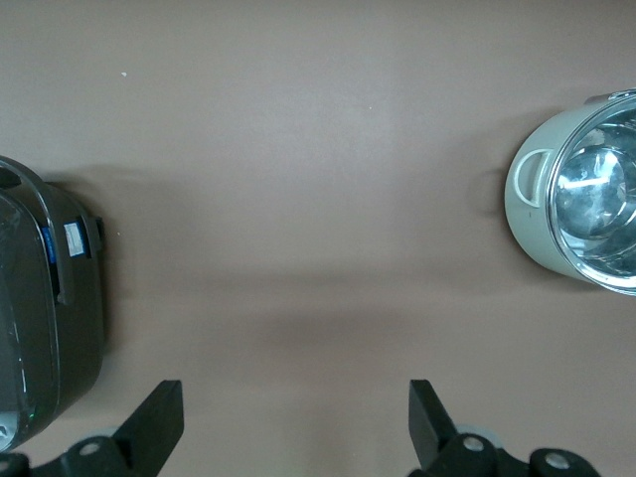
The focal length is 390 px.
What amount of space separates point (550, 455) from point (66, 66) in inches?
28.86

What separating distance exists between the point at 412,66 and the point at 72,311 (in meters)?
0.591

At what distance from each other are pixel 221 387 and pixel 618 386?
0.654 metres

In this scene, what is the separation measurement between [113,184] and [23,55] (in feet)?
0.754

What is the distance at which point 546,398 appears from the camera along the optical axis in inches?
24.81

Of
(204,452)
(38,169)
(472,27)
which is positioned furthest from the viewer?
(204,452)

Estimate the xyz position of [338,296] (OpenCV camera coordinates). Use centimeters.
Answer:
(2.8, 8.6, 61.8)

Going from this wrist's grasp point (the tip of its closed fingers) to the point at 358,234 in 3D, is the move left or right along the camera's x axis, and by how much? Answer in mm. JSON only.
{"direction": "right", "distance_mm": 68}

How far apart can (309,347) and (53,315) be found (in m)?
0.361

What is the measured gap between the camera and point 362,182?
59.2cm

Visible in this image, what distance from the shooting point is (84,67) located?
1.903 feet

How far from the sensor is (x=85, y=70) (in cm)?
58.1

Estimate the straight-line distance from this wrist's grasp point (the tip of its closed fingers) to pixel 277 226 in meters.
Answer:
0.453

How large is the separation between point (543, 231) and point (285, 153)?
14.62 inches

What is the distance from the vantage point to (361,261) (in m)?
0.609

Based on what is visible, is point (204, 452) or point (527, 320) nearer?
point (527, 320)

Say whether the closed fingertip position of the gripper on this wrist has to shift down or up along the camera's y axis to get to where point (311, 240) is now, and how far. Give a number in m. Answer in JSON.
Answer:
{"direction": "up", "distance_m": 0.065}

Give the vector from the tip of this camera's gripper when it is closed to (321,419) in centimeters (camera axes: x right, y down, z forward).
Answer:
(1.1, 23.7, 48.4)

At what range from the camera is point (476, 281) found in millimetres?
607

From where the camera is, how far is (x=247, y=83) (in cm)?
57.7

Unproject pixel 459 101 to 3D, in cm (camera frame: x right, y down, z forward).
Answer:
(20.7, -21.0, 57.1)

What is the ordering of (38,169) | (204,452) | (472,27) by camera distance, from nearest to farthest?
(472,27) → (38,169) → (204,452)

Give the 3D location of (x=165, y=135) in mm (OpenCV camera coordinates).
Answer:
(-240, -165, 591)

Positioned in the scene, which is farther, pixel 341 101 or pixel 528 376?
pixel 528 376

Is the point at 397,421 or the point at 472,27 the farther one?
the point at 397,421

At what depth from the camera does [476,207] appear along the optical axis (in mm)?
591

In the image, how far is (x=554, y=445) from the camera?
0.640 meters
